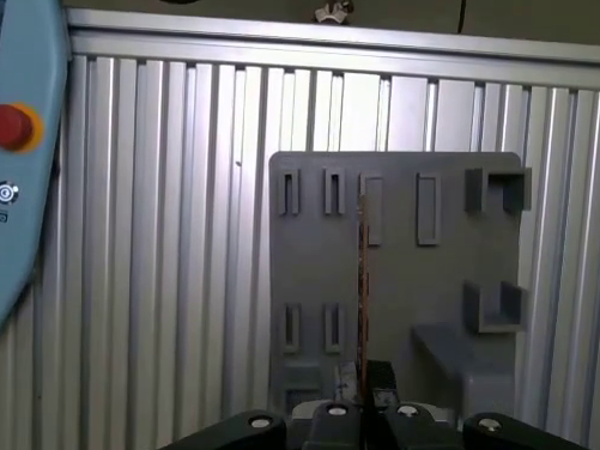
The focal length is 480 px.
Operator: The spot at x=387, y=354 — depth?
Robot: 39.0 centimetres from the camera.
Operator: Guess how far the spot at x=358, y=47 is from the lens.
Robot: 38.3 centimetres, roughly.
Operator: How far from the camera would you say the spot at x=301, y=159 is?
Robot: The spot at x=301, y=159 sits about 38.0 centimetres away.
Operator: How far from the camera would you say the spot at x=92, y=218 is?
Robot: The depth is 39.3 centimetres.
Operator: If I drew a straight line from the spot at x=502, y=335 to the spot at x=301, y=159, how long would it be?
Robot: Roughly 22.3 centimetres.
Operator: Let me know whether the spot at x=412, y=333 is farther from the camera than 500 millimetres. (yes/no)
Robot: No
